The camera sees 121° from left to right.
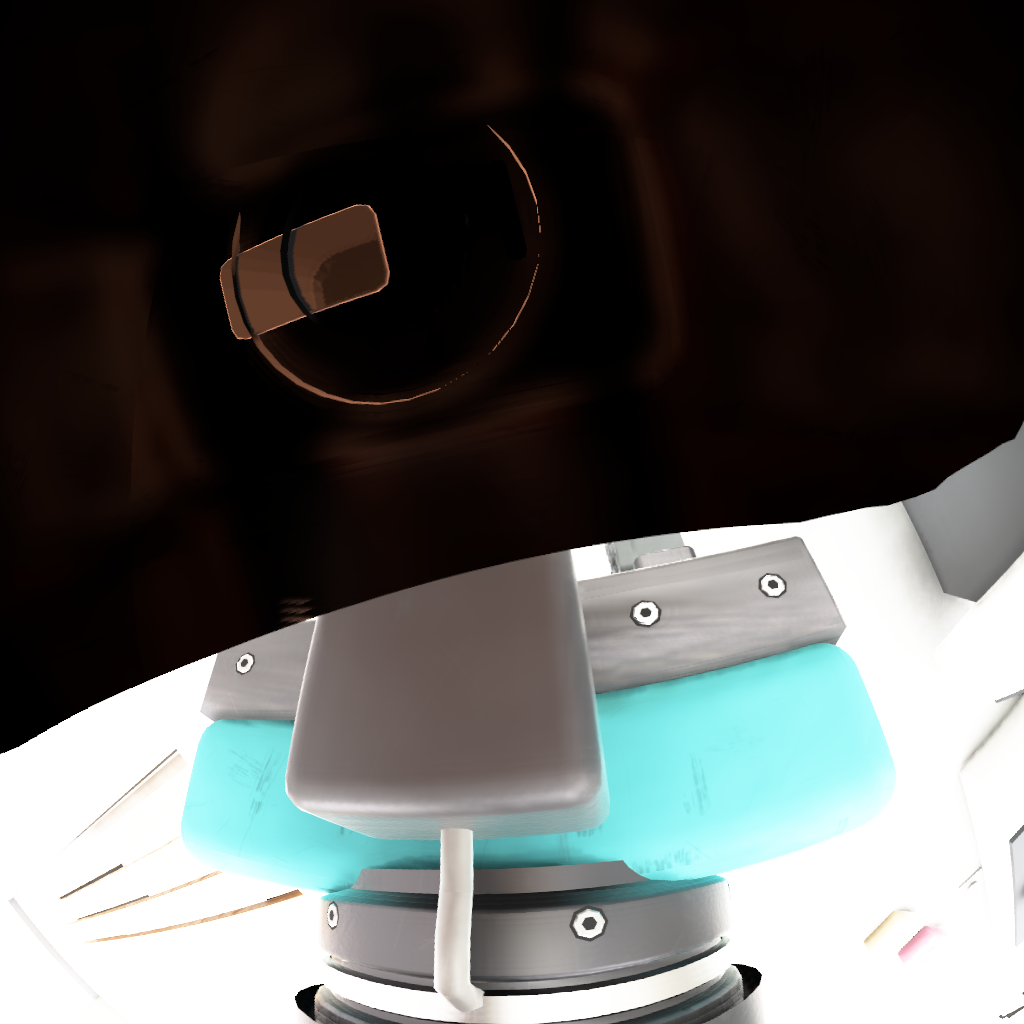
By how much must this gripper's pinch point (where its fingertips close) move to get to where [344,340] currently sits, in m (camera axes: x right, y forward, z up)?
(-0.018, -0.099, -0.007)

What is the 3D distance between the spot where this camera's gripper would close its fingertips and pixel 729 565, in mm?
100

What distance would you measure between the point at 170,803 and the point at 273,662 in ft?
3.652

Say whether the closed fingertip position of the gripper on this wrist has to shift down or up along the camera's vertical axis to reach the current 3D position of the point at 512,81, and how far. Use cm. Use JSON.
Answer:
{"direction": "up", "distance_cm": 1.8}

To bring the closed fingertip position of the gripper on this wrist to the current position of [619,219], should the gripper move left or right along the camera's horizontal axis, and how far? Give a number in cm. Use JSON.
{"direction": "right", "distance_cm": 1.6}

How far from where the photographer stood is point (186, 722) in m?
0.206

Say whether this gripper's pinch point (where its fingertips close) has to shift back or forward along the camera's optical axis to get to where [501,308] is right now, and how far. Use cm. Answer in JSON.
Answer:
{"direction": "back", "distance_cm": 10.1}

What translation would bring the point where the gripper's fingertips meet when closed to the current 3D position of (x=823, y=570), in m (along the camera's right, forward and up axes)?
(0.130, 0.012, -0.053)

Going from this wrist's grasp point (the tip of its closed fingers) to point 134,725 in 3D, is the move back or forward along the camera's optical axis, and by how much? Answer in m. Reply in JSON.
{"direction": "forward", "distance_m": 0.298}

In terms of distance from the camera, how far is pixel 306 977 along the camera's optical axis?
4.111 feet

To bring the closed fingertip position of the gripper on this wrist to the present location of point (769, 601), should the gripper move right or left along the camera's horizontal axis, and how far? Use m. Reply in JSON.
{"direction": "right", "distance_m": 0.042}

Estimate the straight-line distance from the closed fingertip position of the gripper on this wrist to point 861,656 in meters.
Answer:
0.181

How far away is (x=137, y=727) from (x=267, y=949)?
1814 mm

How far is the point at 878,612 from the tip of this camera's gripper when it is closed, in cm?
17.8

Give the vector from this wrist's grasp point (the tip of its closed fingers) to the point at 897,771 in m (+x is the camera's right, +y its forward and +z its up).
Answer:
(0.198, 0.009, -0.160)

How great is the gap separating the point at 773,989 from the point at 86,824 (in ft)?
7.568

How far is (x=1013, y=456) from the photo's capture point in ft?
0.286

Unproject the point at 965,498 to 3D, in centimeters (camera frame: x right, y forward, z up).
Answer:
(16.1, 11.9, 0.5)

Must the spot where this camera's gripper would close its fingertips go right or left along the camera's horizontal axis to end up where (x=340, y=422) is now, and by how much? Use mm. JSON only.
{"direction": "left", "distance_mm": 19}

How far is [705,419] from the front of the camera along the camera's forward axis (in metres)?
0.035
